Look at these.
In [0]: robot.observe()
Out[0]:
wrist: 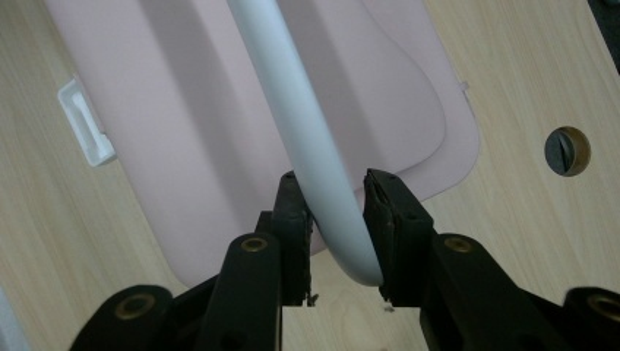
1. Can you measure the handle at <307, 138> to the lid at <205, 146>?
2.6 in
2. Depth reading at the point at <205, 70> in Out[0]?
5.1 in
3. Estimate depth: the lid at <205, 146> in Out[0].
4.8 in
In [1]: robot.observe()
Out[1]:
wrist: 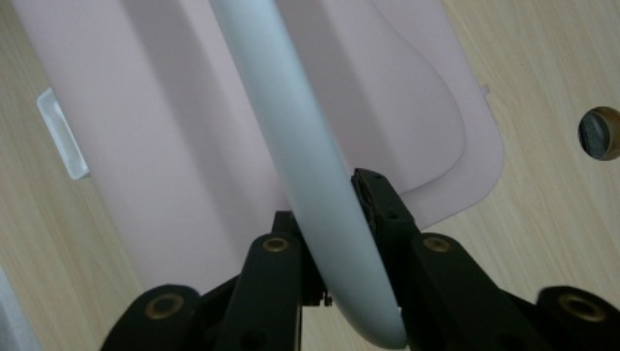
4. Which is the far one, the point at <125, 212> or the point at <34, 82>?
the point at <34, 82>
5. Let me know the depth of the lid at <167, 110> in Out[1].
4.9 in
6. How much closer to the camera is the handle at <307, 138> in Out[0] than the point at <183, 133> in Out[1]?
2.1 in
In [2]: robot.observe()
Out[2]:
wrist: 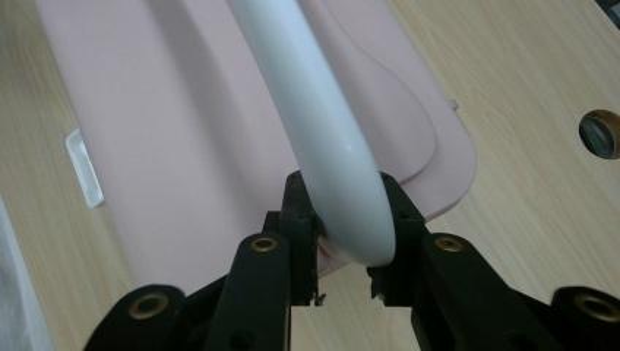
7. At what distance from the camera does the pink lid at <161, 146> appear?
4.5 in
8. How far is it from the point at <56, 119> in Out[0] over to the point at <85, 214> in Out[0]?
3.3 in
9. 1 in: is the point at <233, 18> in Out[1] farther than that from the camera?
yep
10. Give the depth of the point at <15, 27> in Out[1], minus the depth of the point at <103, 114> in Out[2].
5.6 in
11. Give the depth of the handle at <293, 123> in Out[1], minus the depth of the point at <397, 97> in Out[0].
-2.9 in
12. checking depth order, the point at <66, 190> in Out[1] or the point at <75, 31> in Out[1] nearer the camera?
the point at <75, 31> in Out[1]
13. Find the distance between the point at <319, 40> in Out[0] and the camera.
5.5 in
